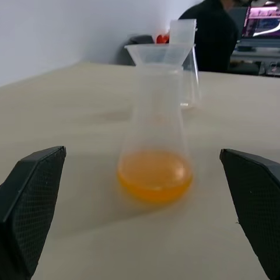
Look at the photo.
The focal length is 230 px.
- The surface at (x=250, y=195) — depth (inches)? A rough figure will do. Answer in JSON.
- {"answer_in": 3}
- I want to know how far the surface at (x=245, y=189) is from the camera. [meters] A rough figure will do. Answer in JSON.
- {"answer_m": 0.08}
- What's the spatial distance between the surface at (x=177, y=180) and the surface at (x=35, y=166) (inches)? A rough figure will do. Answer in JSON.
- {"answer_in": 7}
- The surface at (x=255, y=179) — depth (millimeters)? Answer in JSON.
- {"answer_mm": 78}
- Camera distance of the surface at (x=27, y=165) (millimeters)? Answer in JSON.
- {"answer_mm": 71}
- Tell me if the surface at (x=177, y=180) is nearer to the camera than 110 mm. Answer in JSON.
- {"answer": false}
